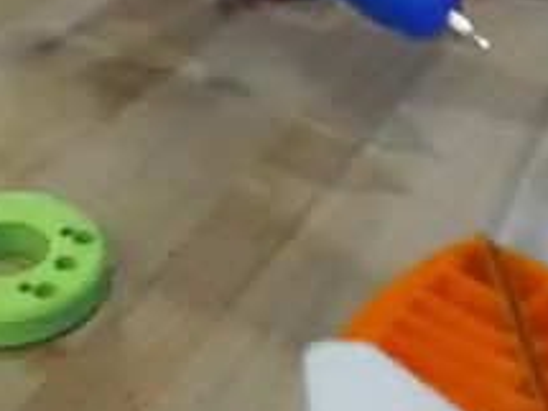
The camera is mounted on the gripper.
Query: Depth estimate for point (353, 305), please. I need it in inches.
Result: Maybe 16.9 inches.
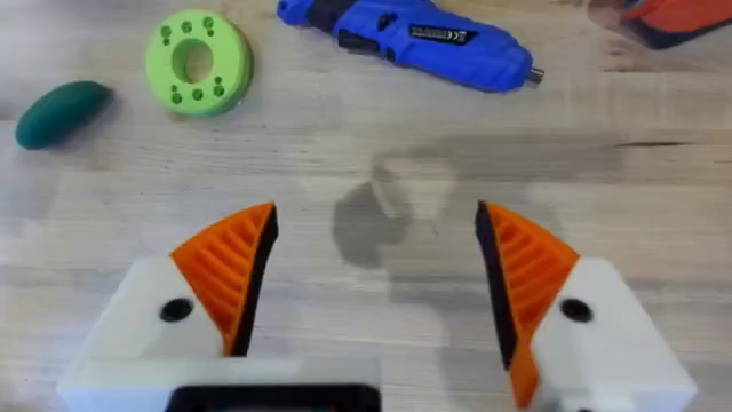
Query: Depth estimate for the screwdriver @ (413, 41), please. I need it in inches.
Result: Maybe 12.4 inches.
